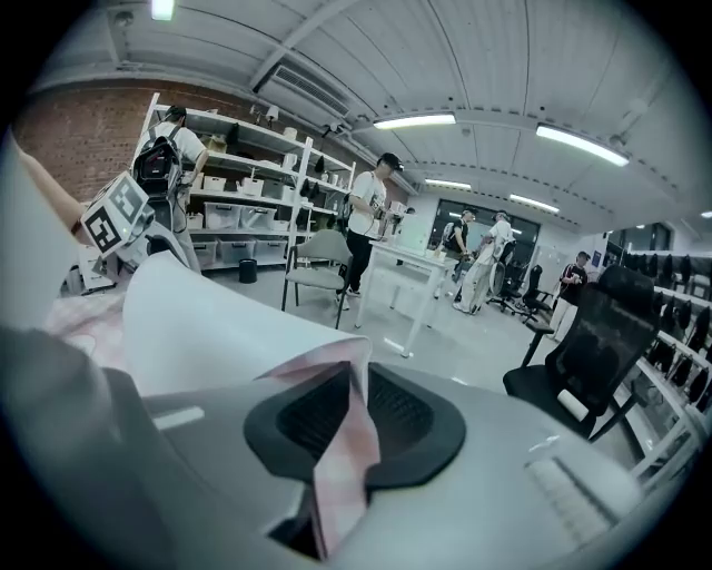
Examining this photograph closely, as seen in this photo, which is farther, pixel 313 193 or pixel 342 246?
pixel 313 193

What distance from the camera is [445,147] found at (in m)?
2.615

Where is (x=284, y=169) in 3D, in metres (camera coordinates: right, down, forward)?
(-0.992, -1.465, 1.874)

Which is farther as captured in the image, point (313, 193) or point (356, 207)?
point (313, 193)

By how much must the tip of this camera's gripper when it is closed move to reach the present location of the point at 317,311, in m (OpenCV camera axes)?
(-0.417, 0.256, 1.552)

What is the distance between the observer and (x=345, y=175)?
120.31 inches

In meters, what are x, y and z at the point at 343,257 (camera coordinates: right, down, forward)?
(-0.143, -0.203, 1.464)

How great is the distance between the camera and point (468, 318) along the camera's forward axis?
221.5 centimetres

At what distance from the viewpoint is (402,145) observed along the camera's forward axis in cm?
304.0

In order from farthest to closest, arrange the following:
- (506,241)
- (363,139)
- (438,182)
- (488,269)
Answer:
(438,182) > (363,139) > (488,269) > (506,241)

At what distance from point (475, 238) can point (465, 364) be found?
4.582 meters

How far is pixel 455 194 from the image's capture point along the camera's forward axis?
14.670 feet

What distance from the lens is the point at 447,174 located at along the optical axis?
3.528m

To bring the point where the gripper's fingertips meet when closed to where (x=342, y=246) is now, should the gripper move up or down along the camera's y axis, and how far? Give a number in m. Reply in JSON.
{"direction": "up", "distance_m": 0.358}

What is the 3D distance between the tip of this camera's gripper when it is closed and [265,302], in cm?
174.8

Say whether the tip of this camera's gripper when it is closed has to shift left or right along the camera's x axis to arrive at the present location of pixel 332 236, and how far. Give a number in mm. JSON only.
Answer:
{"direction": "left", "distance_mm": 242}

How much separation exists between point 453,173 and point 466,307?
3.179 meters

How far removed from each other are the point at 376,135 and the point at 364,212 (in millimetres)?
2686

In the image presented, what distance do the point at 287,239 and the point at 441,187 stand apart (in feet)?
16.162

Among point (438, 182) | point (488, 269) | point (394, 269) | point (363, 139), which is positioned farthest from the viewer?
point (438, 182)

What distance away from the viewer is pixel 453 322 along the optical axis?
2.034 metres

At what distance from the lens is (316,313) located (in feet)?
5.322

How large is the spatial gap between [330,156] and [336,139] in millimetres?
357

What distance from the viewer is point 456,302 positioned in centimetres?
259.2

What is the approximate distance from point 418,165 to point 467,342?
4.216m

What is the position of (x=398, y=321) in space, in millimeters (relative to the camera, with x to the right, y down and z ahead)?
(436, 448, 1806)
